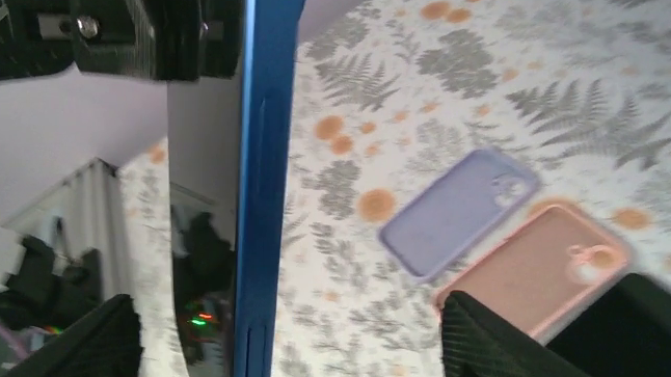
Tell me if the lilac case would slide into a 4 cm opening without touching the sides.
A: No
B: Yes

A

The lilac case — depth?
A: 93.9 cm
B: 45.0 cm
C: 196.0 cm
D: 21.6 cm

B

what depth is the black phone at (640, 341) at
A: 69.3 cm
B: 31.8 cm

B

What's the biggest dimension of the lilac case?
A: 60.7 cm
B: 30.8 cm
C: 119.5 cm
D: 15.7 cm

D

